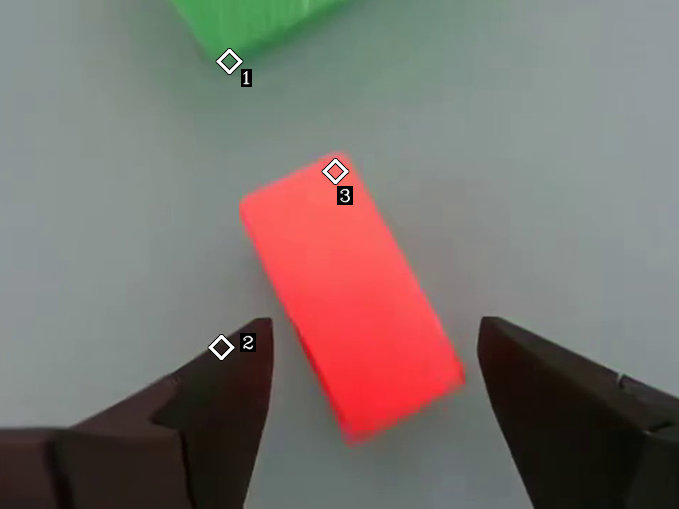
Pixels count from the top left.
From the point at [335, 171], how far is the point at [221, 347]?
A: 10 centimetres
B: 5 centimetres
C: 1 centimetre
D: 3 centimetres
B
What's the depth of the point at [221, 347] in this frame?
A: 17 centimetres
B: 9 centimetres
B
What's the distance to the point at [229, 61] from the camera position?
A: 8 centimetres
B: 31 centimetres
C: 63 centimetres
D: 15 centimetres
D
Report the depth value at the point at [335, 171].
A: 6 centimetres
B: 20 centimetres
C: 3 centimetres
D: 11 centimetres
D
